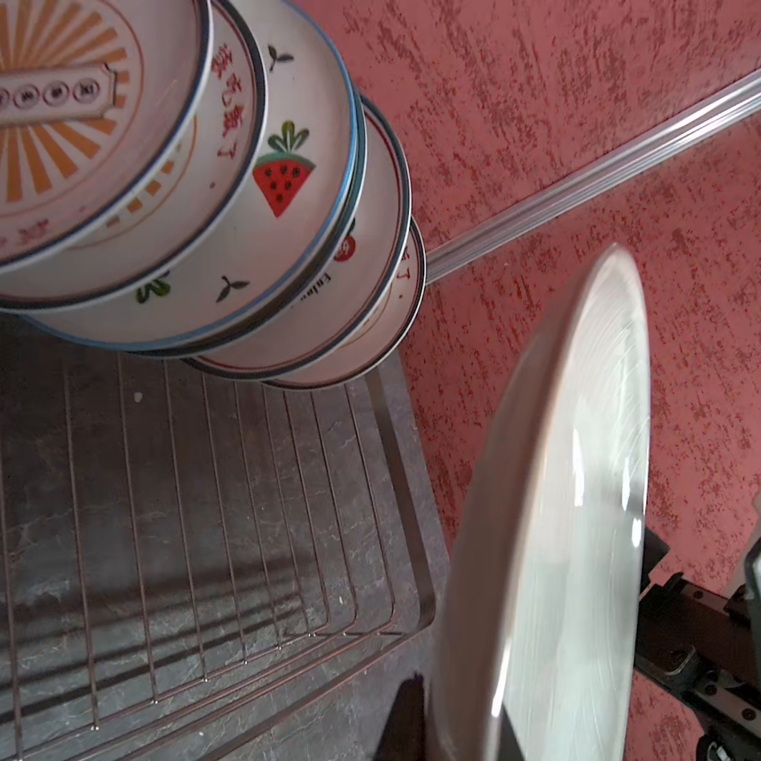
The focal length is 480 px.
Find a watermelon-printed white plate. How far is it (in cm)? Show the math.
Location: (259, 261)
Endpoints: (141, 352), (335, 47)
Apparent size = √((335 − 141)² + (352 − 47)²) = 361 px
Actual size ≈ 17.9 cm
Depth = focal length × actual size ÷ apparent size = 480 × 17.9 ÷ 361 = 23.8 cm
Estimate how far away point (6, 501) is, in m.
0.23
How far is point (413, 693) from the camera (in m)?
0.09
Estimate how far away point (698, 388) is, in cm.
66.8
